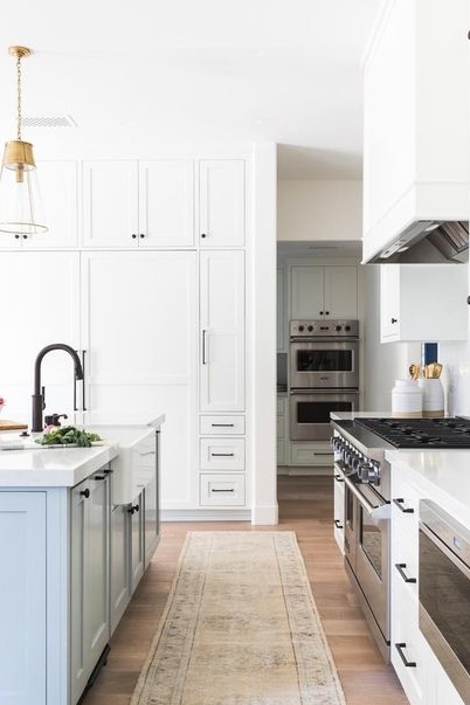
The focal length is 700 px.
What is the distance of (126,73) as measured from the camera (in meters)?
3.78

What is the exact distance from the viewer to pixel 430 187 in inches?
96.2

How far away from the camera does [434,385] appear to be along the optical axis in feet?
12.7

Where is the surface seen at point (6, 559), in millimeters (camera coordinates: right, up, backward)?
(-666, -602, -2029)

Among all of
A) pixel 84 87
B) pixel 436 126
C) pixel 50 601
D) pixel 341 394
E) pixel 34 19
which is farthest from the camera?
pixel 341 394

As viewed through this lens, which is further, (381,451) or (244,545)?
(244,545)

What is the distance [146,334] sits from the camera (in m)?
5.09

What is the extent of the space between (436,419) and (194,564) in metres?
1.61

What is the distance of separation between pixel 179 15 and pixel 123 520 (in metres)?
2.26

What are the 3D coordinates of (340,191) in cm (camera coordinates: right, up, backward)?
(91, 139, -600)

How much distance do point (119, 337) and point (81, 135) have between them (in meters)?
1.47

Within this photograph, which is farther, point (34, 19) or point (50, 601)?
point (34, 19)

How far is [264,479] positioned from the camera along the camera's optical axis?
16.7 feet

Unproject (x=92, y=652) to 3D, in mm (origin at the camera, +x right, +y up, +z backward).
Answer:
(-478, -1008, -2363)

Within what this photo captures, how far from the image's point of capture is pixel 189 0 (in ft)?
9.83

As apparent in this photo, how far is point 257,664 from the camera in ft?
9.07

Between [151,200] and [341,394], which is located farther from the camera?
[341,394]

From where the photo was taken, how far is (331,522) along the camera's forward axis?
509cm

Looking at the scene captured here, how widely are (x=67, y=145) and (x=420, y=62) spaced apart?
3231 millimetres

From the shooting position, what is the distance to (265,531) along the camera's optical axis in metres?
4.84

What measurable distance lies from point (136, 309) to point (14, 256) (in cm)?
99

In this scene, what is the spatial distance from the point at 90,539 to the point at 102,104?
9.64ft

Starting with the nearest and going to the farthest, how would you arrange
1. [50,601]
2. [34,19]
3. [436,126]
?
[50,601], [436,126], [34,19]
